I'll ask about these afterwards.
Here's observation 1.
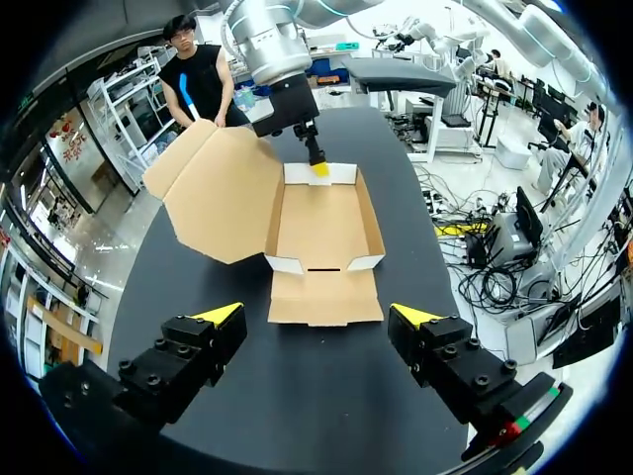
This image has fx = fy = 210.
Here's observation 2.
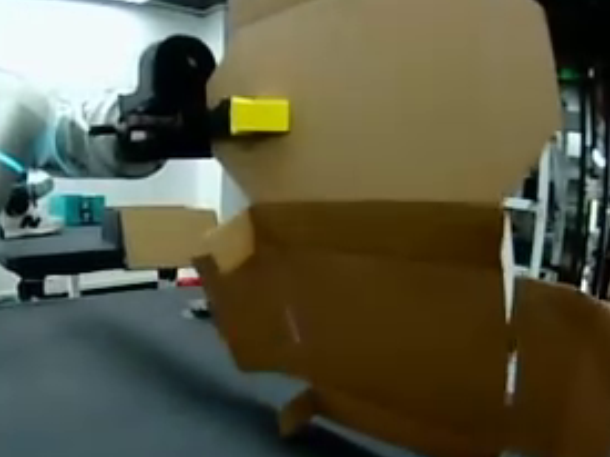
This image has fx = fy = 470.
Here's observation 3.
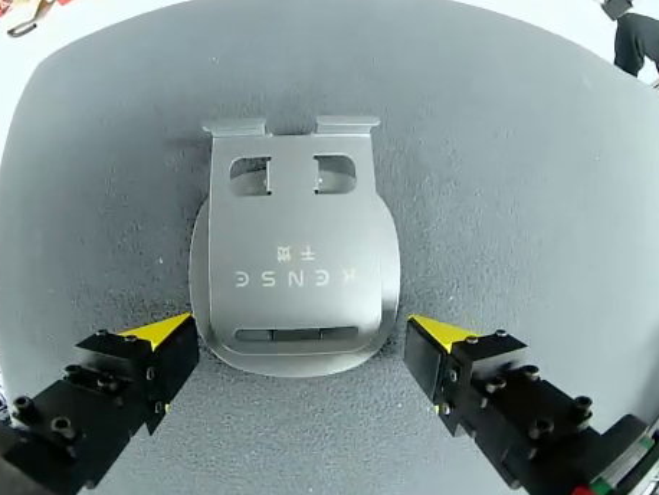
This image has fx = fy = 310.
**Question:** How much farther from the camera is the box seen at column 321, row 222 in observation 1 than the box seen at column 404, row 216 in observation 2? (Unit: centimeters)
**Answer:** 7.5 cm

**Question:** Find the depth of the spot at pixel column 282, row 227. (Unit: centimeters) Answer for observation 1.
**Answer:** about 33.5 cm

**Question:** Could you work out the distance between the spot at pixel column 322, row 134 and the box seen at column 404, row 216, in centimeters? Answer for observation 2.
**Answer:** about 7.7 cm

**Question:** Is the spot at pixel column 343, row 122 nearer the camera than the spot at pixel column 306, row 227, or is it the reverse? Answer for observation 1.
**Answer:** the spot at pixel column 306, row 227

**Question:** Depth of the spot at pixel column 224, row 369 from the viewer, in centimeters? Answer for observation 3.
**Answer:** about 11.3 cm

